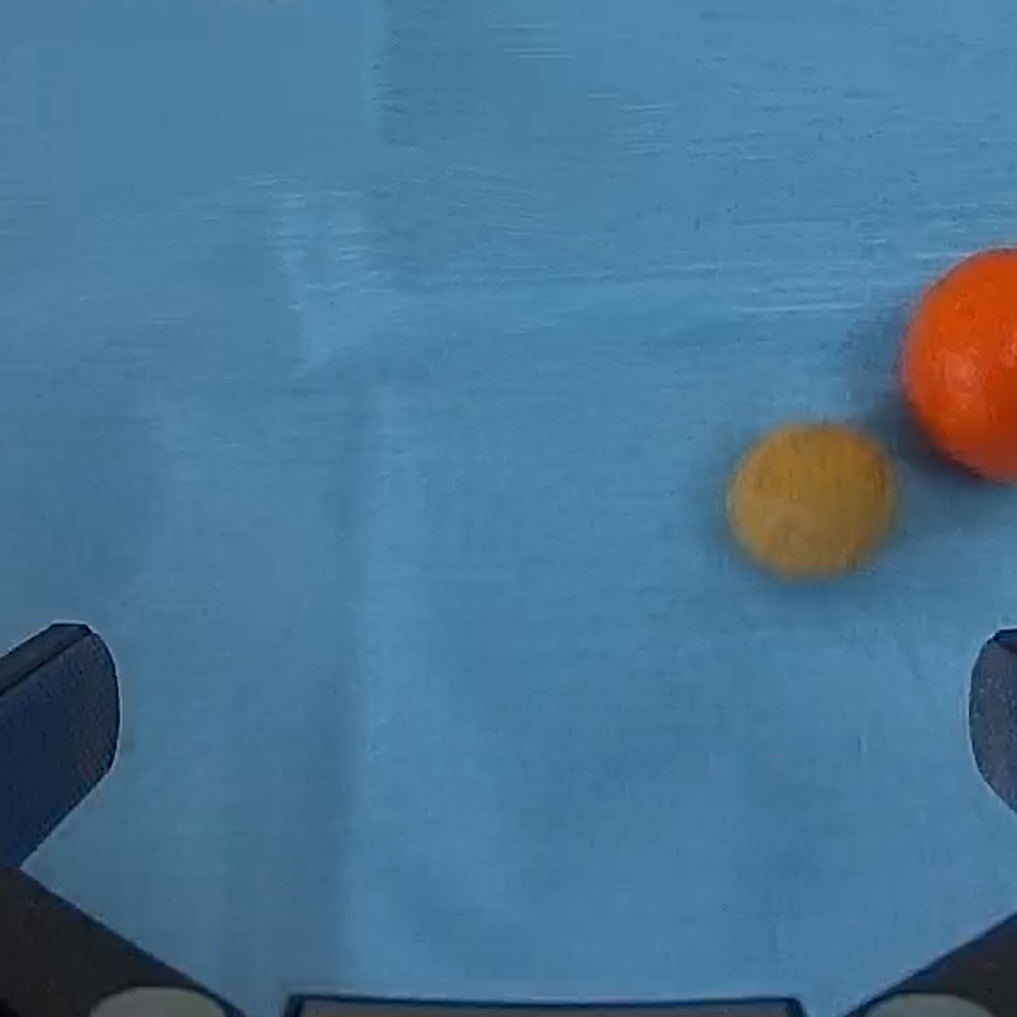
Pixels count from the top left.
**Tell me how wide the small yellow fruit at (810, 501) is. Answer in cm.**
2.7 cm

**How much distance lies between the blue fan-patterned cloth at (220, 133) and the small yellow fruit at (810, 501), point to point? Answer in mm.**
139 mm

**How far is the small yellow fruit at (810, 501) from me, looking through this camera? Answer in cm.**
20.3 cm

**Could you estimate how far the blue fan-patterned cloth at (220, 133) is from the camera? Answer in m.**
0.260 m

